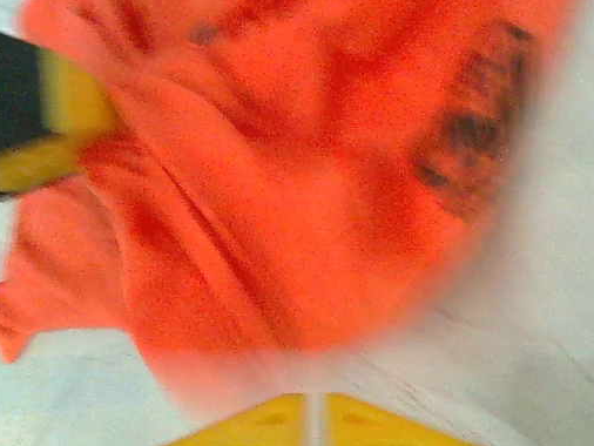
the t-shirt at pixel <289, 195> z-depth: 17.4 cm
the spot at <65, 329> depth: 31.8 cm
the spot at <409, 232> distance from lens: 15.4 cm
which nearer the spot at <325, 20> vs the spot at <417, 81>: the spot at <417, 81>
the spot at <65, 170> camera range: 21.4 cm
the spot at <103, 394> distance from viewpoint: 27.8 cm
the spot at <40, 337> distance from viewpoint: 35.8 cm
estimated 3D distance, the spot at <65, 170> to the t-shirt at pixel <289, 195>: 11.2 cm
